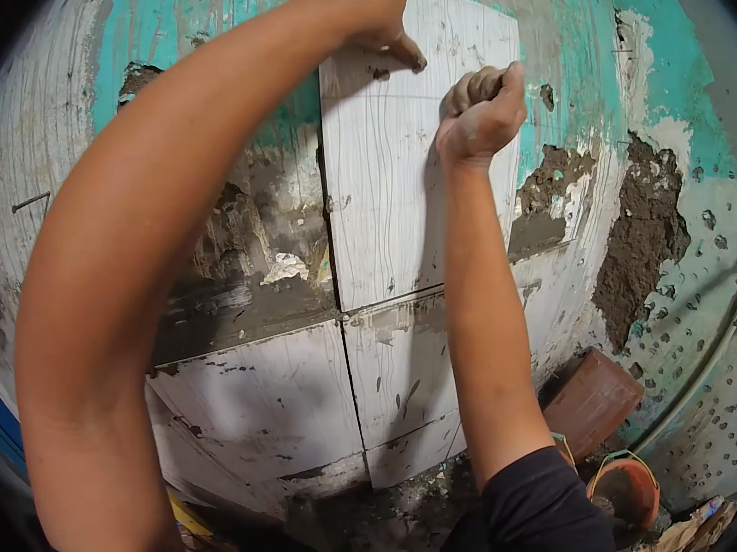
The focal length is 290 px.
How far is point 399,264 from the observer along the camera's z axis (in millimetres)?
309

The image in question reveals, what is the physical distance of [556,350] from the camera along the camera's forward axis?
30.92 inches

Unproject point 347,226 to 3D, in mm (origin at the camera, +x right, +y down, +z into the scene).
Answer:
(-20, -46, 262)

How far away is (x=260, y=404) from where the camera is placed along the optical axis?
32.3cm

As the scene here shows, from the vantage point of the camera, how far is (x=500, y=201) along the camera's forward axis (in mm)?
327

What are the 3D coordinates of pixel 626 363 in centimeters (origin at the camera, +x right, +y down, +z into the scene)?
(77.6, 26.6, 56.0)

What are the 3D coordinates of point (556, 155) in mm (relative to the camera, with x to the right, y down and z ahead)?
(307, -201, 362)

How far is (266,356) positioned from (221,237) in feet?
0.458

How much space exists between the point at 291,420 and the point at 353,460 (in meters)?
0.285

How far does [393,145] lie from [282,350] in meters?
0.242

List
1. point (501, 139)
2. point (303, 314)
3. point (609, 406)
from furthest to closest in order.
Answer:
1. point (609, 406)
2. point (303, 314)
3. point (501, 139)

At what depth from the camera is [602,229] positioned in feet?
1.824

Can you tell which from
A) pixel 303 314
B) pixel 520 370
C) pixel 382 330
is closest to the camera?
pixel 520 370

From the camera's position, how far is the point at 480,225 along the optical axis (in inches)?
9.23

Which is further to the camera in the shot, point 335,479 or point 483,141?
point 335,479

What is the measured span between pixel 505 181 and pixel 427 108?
0.477 feet

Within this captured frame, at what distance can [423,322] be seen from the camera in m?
0.368

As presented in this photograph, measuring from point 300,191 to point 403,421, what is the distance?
44.1 cm

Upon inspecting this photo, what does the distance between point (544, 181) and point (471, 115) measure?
0.282 meters

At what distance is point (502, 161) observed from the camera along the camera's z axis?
299mm

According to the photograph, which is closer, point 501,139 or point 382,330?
point 501,139

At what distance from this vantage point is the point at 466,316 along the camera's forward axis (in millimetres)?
254

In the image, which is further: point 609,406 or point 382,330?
point 609,406
